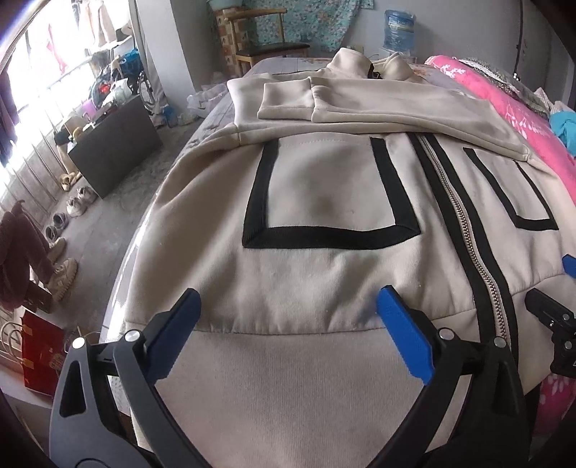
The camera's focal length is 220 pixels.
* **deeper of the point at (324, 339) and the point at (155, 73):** The point at (155, 73).
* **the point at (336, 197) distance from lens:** 15 cm.
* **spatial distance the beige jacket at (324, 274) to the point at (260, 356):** 6 cm.
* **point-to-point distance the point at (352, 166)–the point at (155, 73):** 187 cm.
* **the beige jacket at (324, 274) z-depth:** 12 cm.
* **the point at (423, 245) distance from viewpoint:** 12 cm.
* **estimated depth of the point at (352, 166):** 17 cm.
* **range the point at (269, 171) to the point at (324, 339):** 13 cm.
